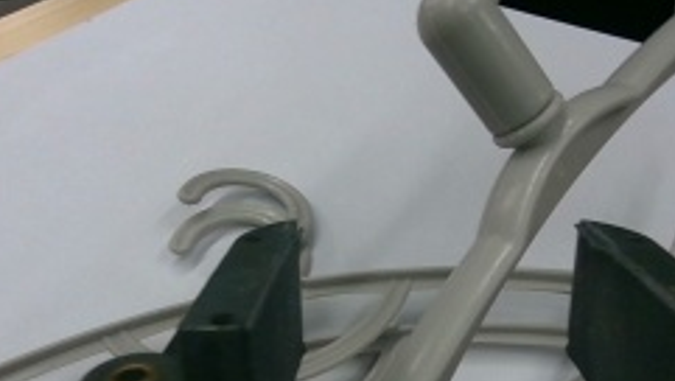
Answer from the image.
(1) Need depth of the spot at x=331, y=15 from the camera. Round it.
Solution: Around 19 inches.
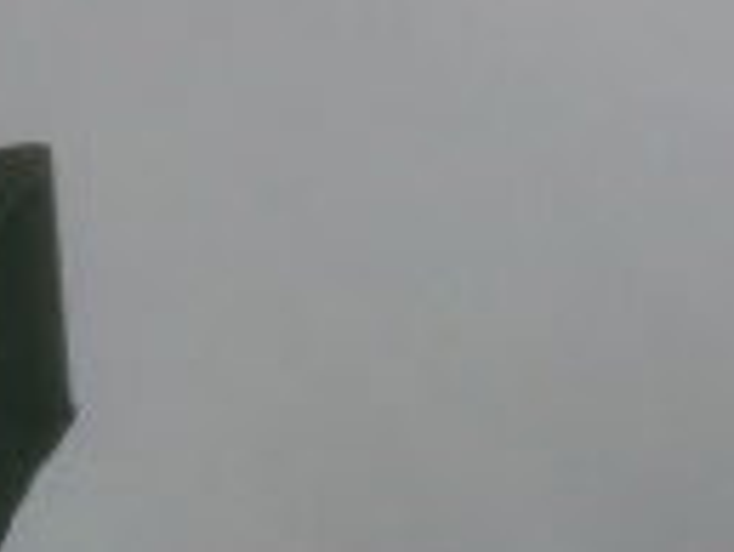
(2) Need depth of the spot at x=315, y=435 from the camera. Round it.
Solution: Around 9 inches.
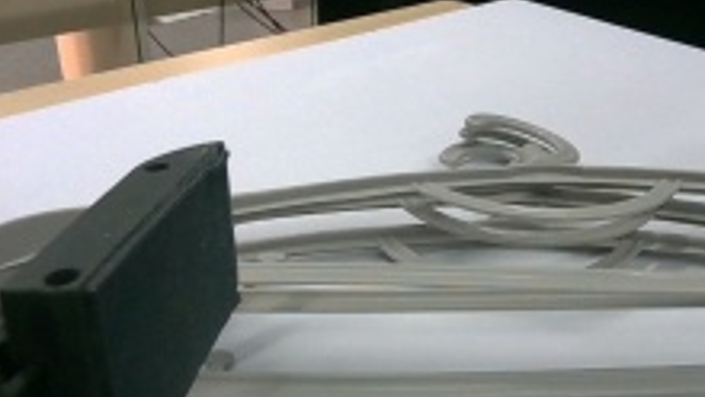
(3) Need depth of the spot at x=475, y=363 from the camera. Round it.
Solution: Around 10 inches.
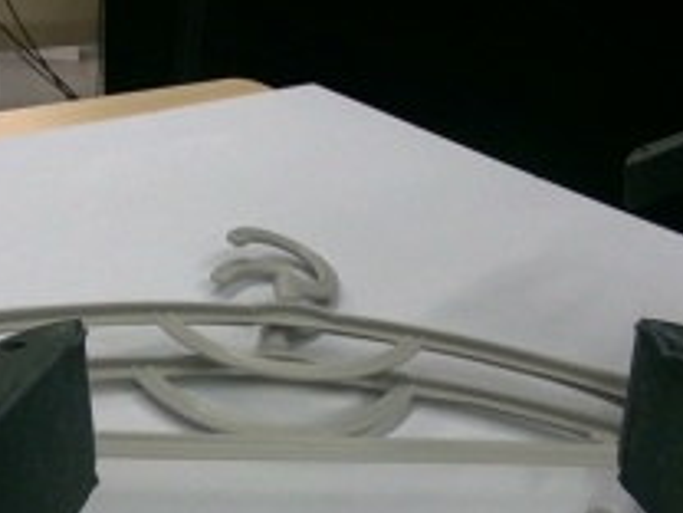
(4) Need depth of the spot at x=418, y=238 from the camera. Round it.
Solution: Around 18 inches.
